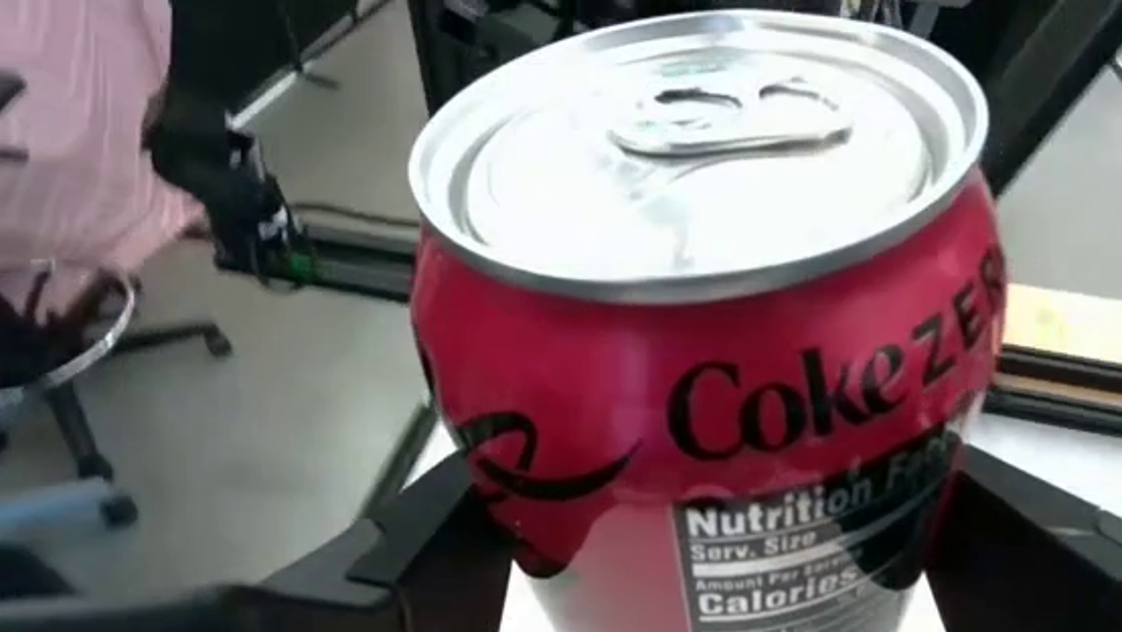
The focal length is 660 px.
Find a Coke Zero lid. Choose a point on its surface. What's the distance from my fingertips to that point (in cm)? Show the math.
Where the fingertips would meet: pixel (710, 475), depth ≈ 10.9 cm
Coke Zero lid: pixel (689, 161), depth ≈ 7.2 cm
Forward = object depth − fingertip depth = 7.2 − 10.9 = -3.7 cm
Right of the fingertips ≈ -0.6 cm
Down from the fingertips ≈ -4.1 cm
Straight-line distance = √(forward² + right² + down²) = √((-3.7)² + (-0.6)² + (-4.1)²) = 5.6 cm
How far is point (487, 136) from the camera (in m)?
0.078
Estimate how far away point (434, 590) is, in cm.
6.8
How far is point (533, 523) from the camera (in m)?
0.075
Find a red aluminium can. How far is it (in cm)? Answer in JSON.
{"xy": [711, 292], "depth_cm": 5.8}
